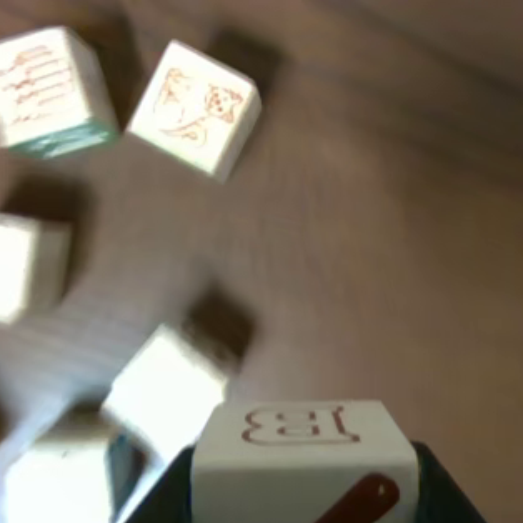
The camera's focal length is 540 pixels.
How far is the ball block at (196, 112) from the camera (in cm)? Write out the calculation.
Physical size ~ 3.4 cm
Opposite edges: (175, 156), (221, 63)
Size in pixels = sqrt((221 - 175)**2 + (156 - 63)**2) = 104 px
Depth = focal length * physical size / size in pixels = 540 * 3.4 / 104 = 17.7 cm
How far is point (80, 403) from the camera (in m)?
0.22
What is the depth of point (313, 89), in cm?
20.4
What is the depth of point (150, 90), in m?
0.17
